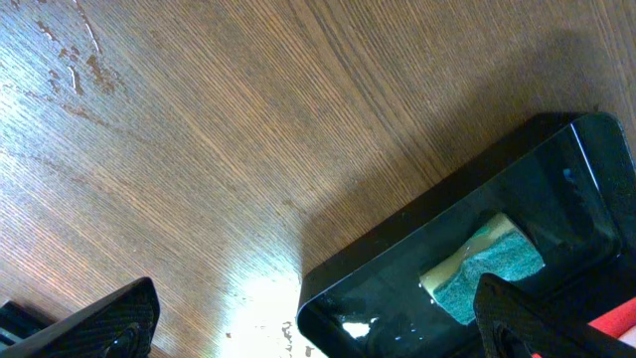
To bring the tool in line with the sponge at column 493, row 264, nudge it right.
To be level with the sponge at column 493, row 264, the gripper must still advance 0.139 m.
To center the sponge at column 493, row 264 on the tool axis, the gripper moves 0.146 m to the right and 0.109 m down.
